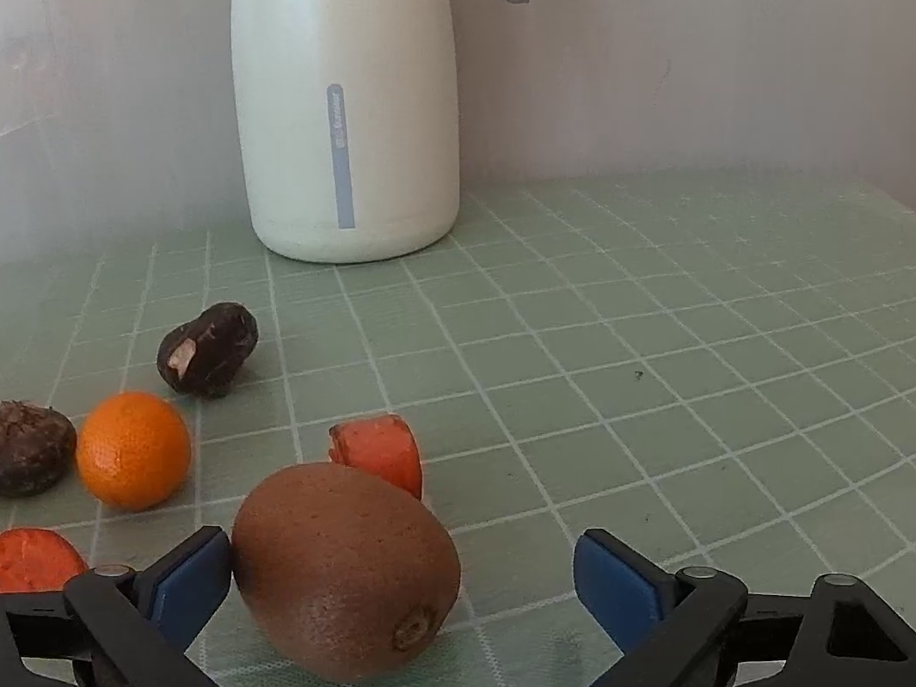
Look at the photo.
the kiwi at [349, 575] width (real) (centimetres): 5.2
the kiwi at [349, 575] compared to the small orange fruit at [134, 439], nearer: kiwi
the dark wrinkled fruit at [24, 450] distance from viewpoint (centimetres): 19.0
